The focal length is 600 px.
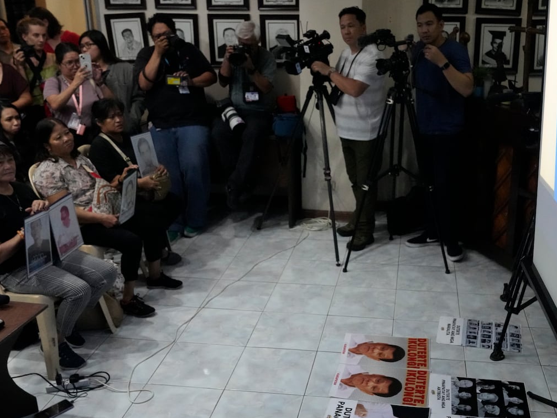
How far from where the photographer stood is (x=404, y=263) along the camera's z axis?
158 inches

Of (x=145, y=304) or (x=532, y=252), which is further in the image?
(x=145, y=304)

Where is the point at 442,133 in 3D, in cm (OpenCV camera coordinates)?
(107, -49, 386)

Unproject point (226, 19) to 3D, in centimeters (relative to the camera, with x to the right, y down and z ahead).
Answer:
(-43, -158, 513)

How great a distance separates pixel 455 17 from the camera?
472 centimetres

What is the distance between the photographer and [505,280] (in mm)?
3690

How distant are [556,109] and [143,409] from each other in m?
2.08

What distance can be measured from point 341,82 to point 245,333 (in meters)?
1.76

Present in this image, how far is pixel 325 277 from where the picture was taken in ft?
12.8

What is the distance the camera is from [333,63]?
464 centimetres

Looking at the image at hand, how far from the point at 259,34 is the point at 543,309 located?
12.1 feet

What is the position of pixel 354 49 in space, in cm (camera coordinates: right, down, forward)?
(51, -107, 404)

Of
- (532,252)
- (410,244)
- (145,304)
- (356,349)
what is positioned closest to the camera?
(532,252)

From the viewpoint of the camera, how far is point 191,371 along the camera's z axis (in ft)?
9.69

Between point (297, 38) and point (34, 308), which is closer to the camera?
point (34, 308)

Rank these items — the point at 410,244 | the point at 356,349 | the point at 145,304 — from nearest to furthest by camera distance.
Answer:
the point at 356,349 < the point at 145,304 < the point at 410,244

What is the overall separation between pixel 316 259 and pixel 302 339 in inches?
42.7

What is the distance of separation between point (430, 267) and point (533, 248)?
152 centimetres

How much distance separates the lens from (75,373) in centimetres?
292

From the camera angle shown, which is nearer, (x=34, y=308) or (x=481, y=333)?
(x=34, y=308)

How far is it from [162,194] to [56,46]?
178 centimetres

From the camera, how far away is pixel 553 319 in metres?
1.94

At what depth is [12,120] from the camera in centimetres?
378
